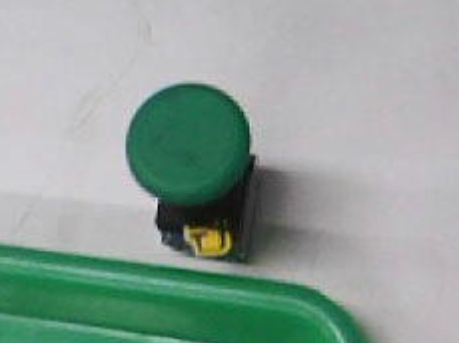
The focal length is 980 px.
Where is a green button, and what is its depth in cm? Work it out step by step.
Position in the image: (190, 132)
Edges: (126, 144), (248, 144)
Size in the image = 248 - 126 = 122 px
True size ~ 3.7 cm
Distance = focal length * true size / size in the image = 980 * 3.7 / 122 = 29.7 cm
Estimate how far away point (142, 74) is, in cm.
39.1
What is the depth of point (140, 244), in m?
0.365
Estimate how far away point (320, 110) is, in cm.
37.6
